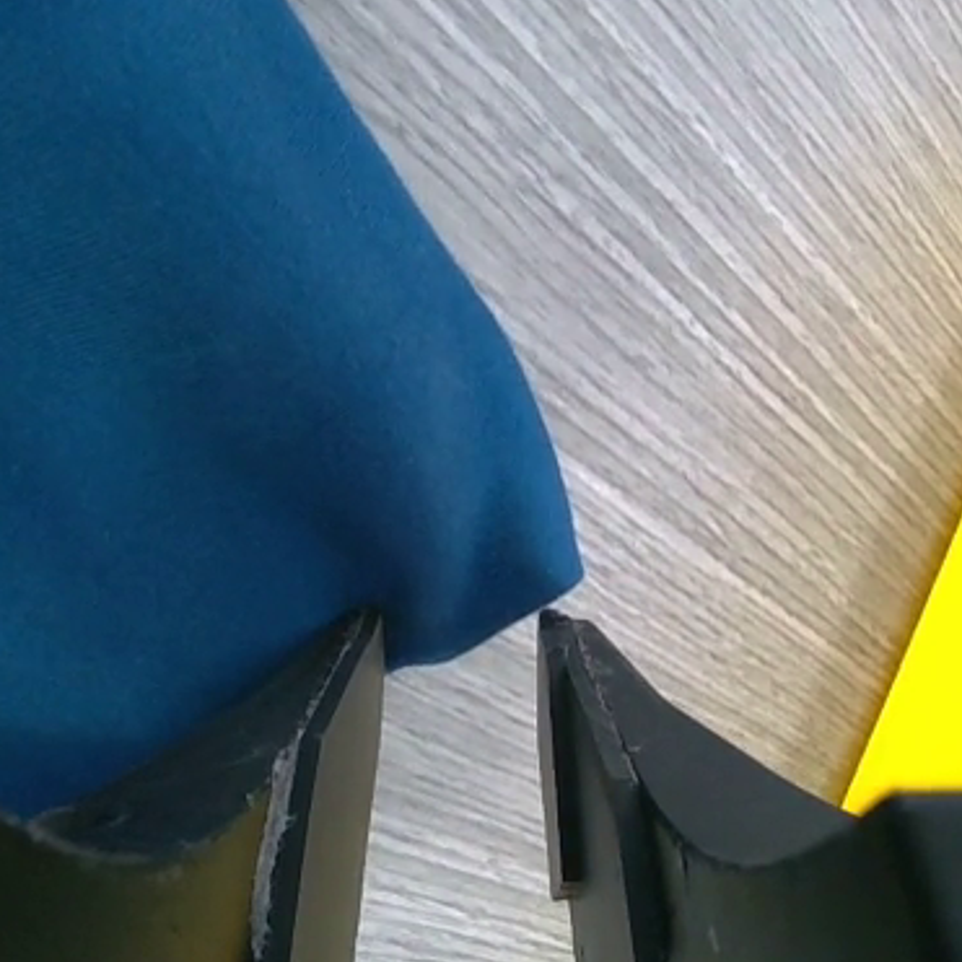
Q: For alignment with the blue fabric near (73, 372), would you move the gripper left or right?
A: left
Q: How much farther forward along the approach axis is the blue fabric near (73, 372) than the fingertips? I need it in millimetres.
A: approximately 12 millimetres
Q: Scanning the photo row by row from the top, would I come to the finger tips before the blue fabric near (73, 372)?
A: no
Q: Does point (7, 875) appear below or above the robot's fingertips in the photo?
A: below
